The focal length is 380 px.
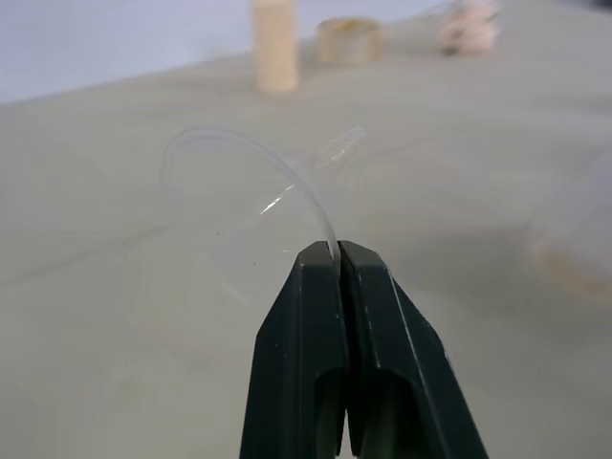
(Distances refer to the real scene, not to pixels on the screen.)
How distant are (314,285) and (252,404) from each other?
0.075ft

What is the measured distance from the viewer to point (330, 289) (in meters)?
0.069

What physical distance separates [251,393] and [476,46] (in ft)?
2.218

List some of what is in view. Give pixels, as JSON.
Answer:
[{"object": "small clear funnel", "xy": [250, 201]}]

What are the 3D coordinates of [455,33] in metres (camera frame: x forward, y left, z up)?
(0.593, -0.240, 0.317)

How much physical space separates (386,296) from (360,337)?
1.0 centimetres

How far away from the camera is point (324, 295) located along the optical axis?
68 mm

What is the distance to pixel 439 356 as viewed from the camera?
0.200ft

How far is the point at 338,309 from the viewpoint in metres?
0.065

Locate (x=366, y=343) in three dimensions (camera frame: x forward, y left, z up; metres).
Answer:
(0.061, -0.010, -0.018)

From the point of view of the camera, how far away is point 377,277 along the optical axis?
0.239 ft

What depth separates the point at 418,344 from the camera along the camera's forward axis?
0.062 metres

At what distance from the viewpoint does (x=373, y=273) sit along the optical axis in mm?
74

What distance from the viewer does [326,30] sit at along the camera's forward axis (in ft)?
1.938
